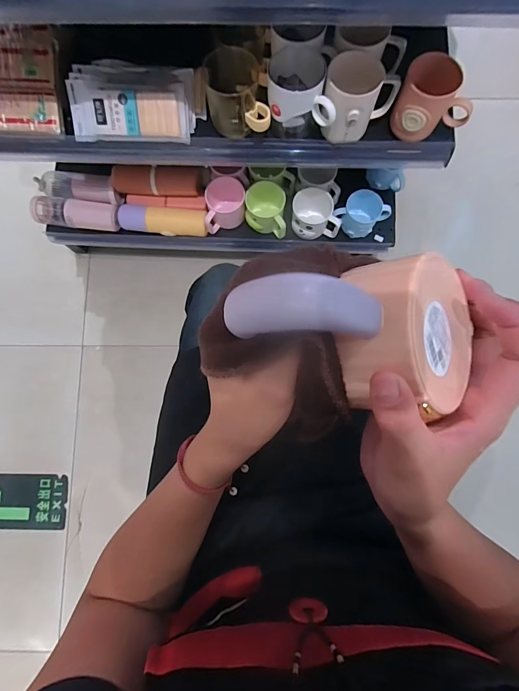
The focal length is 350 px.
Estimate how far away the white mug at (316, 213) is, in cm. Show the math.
Edge pixels: (314, 187), (314, 239)
Real size ~ 12.7 cm
Apparent size = 239 - 187 = 52 px
Distance = focal length * real size / apparent size = 350 * 12.7 / 52 = 85.5 cm
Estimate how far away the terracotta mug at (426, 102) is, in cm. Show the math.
Edge pixels: (423, 53), (423, 140)
Real size ~ 13.7 cm
Apparent size = 140 - 53 = 87 px
Distance = focal length * real size / apparent size = 350 * 13.7 / 87 = 55.1 cm
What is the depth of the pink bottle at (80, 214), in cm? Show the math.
Edge pixels: (29, 207), (117, 219)
Real size ~ 22.0 cm
Apparent size = sqrt((117 - 29)**2 + (219 - 207)**2) = 89 px
Distance = focal length * real size / apparent size = 350 * 22.0 / 89 = 86.5 cm
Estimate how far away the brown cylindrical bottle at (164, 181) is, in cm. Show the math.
Edge pixels: (111, 180), (203, 181)
Real size ~ 21.9 cm
Apparent size = sqrt((203 - 111)**2 + (181 - 180)**2) = 92 px
Distance = focal length * real size / apparent size = 350 * 21.9 / 92 = 83.3 cm
